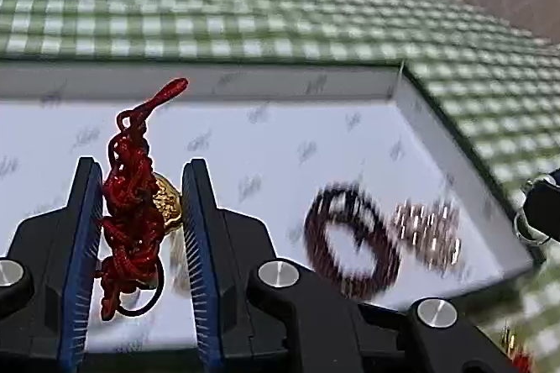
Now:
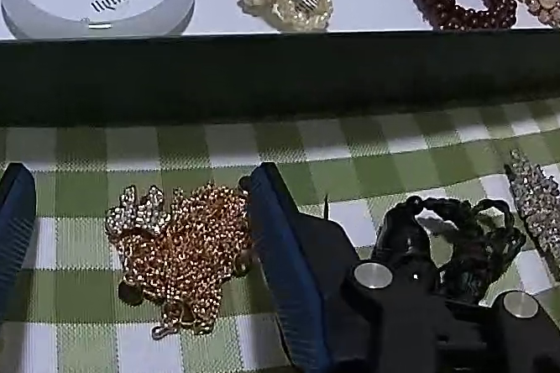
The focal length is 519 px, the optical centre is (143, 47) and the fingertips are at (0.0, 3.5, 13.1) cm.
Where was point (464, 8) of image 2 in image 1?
[350, 278]
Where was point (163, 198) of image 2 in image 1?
out of view
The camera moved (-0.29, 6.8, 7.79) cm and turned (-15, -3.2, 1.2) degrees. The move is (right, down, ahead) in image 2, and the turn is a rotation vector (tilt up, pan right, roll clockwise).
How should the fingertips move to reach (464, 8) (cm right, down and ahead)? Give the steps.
Match in image 1: (350, 278)
Lens distortion: too large to triangulate
Depth ≈ 18.0 cm
Right of the camera ≈ 13.0 cm
Down from the camera ≈ -1.6 cm
Offset = (right, down, depth) - fingertips = (13.0, -1.6, 18.0) - (0.0, 3.5, 13.1) = (13.0, -5.1, 4.9) cm
Is that point where the fingertips would close? no
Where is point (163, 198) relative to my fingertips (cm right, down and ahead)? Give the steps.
Match in image 1: out of view, so can't triangulate
Depth ≈ 13.0 cm
Right of the camera = (x - centre x) * depth / focal length = (163 - 143) * 13.0 / 519 = 0.5 cm
Down from the camera = (y - centre y) * depth / focal length = (198 - 47) * 13.0 / 519 = 3.8 cm
Offset = (right, down, depth) - fingertips = (0.5, 3.8, 13.0) - (0.0, 3.5, 13.1) = (0.5, 0.3, -0.1) cm
Is that point where the fingertips would close? yes
